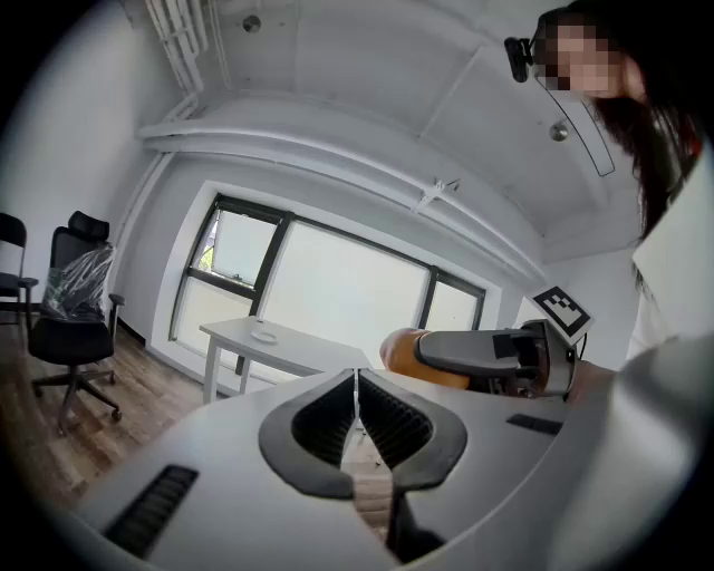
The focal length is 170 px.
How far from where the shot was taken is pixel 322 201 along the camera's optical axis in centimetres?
136.3

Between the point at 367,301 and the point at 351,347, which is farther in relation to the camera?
the point at 367,301

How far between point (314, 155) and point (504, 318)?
263.2 cm

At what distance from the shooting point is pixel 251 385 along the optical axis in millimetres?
1282

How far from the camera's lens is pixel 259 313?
1468 millimetres

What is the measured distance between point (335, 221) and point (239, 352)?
1305 millimetres

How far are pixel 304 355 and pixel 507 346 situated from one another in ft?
2.745

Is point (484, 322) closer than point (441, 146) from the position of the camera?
No

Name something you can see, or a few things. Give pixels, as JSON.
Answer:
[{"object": "dark slotted strip", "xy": [153, 511]}]

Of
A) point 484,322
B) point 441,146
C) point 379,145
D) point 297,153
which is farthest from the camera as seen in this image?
point 484,322

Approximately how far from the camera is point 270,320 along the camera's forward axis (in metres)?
1.528

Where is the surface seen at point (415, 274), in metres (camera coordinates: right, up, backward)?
(0.664, 0.124, -1.857)

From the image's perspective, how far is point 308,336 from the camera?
3.845 ft

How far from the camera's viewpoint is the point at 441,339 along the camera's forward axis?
0.122m

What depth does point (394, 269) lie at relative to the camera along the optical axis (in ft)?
5.944

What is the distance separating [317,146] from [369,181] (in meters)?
0.449

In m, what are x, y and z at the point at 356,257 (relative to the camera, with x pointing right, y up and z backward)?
(-0.008, 0.300, -1.740)

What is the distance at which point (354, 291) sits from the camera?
1707 millimetres
